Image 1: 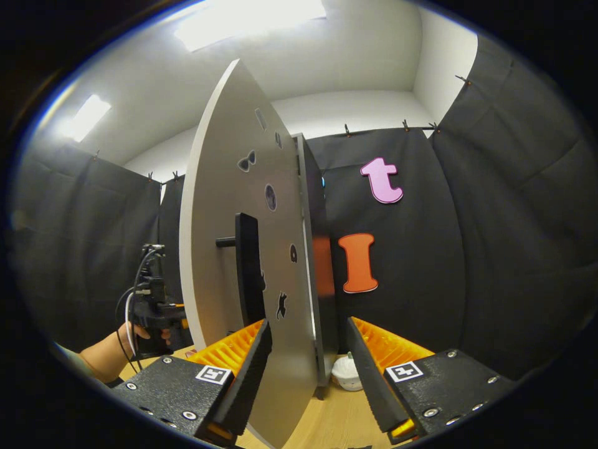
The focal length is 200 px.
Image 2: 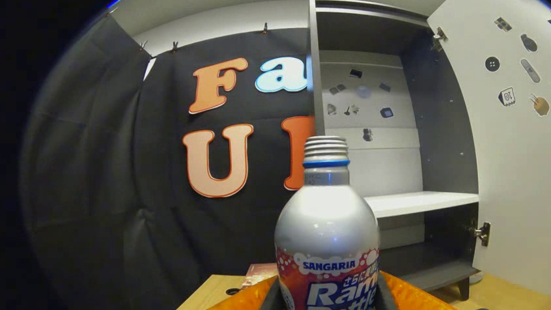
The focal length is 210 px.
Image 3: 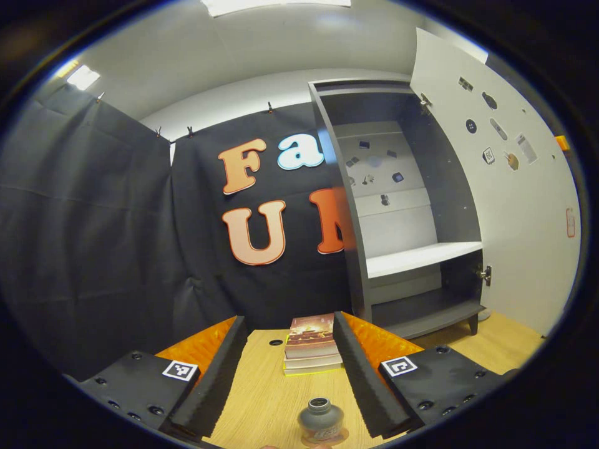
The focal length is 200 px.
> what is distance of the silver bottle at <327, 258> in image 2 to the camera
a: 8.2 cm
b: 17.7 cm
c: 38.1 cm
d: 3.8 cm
a
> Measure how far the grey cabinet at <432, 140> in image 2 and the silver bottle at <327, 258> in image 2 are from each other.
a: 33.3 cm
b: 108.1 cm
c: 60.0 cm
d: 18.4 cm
c
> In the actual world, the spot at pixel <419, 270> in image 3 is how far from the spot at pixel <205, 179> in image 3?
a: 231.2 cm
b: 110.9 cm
b
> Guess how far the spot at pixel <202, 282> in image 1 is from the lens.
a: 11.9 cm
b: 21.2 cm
a
